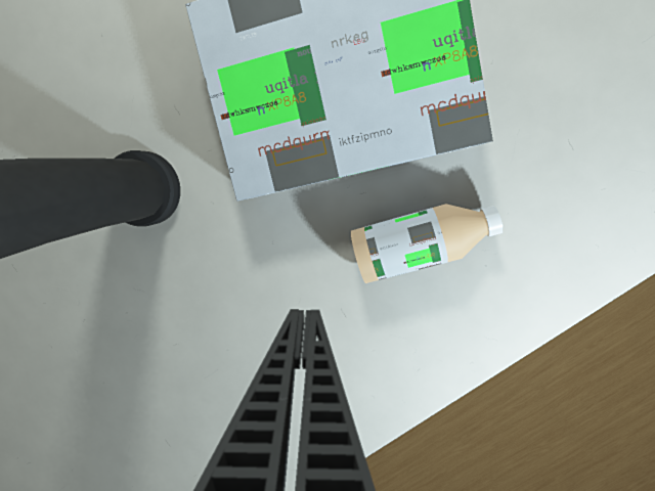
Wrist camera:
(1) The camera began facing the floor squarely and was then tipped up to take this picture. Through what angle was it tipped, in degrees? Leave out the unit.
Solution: 12
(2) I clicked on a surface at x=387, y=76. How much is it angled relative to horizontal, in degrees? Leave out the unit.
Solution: 0
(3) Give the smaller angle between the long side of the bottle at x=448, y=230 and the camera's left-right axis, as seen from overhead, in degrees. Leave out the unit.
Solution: 17
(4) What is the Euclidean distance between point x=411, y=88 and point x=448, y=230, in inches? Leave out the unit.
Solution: 5.5
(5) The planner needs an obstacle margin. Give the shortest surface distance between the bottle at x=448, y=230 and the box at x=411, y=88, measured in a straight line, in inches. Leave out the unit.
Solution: 2.1
